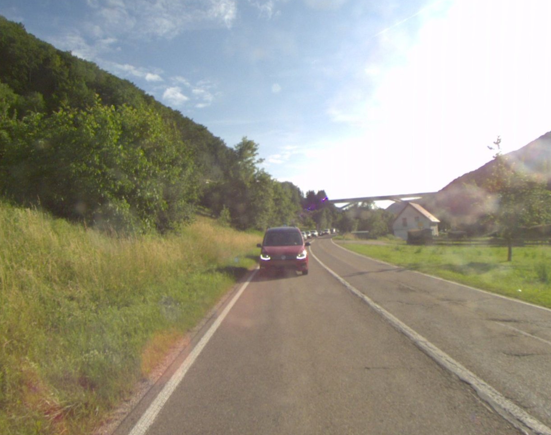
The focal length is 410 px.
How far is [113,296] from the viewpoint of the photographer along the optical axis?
8.49 meters

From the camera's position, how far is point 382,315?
7861 mm

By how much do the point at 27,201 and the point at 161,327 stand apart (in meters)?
10.9

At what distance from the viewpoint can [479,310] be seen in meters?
7.98

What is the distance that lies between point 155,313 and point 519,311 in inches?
276

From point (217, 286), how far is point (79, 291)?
175 inches

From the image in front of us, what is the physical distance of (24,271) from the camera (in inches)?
323

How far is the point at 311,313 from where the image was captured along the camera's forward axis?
26.9 feet

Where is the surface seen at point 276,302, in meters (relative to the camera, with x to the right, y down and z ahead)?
(0.01, 2.05, 9.68)

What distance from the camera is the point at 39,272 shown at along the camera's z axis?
8525 mm

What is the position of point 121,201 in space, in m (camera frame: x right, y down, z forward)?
(-6.54, -0.65, 17.22)

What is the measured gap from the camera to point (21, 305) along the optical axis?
20.2 feet

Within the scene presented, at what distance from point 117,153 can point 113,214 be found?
2.58m

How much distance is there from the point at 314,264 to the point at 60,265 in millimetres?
13066

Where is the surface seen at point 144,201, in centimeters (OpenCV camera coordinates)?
(-569, -67, 1762)

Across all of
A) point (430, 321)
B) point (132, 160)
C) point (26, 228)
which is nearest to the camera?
point (430, 321)

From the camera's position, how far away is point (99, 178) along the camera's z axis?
1547 cm

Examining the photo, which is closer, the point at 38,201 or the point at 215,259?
the point at 38,201

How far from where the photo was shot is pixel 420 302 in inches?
355

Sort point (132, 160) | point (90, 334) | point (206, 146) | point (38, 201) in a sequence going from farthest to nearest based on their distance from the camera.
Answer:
point (206, 146) → point (132, 160) → point (38, 201) → point (90, 334)

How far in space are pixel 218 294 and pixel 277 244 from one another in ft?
21.1

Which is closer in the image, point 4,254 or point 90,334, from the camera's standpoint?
point 90,334

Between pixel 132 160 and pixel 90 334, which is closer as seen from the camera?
pixel 90 334
